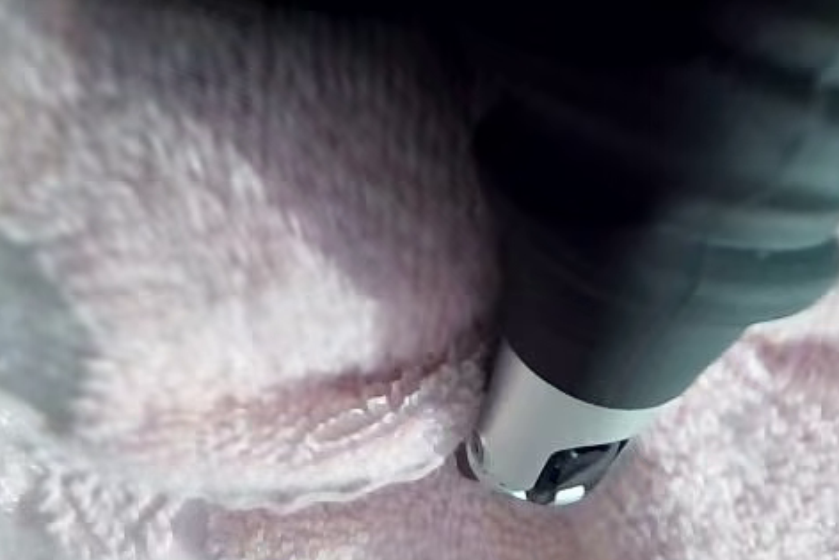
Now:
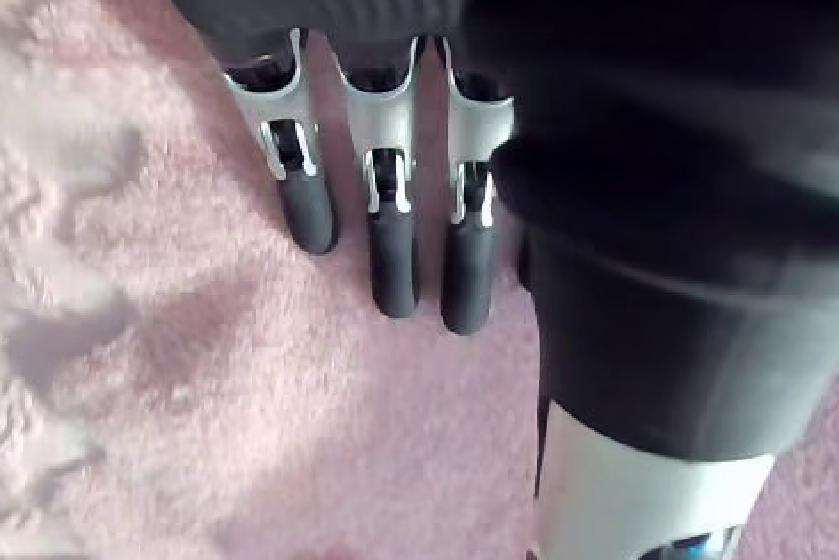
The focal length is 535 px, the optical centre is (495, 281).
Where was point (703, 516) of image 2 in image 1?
moved
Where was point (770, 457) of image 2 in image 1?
on the gripper
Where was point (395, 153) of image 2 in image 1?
moved
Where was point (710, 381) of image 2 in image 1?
on the gripper
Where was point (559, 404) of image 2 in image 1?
on the gripper
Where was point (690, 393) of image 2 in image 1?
on the gripper
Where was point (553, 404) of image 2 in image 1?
on the gripper
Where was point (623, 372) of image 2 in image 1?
on the gripper
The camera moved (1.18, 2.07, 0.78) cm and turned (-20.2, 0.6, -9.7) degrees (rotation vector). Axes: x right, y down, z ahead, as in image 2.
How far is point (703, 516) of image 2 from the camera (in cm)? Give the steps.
Same point in image 1: it moved, so can't triangulate
Depth ~ 7.7 cm
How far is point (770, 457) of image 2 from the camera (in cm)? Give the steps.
Same point in image 1: it moves with the camera, so can't triangulate
Depth ~ 7.8 cm
